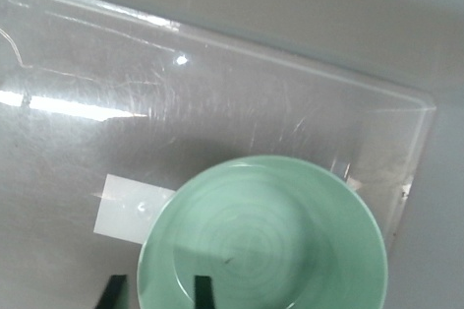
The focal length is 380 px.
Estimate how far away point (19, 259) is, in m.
0.224
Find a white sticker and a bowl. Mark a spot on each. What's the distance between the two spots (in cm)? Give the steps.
White sticker: pixel (126, 209), depth ~ 22.3 cm
Bowl: pixel (278, 243), depth ~ 22.8 cm
Difference across the image ~ 9.3 cm
Depth difference = 22.8 - 22.3 = 0.5 cm
Distance = sqrt(difference across the image**2 + depth difference**2) = sqrt(9.3**2 + 0.5**2) = 9.3 cm
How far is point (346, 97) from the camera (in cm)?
22.0
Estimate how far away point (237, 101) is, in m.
0.218
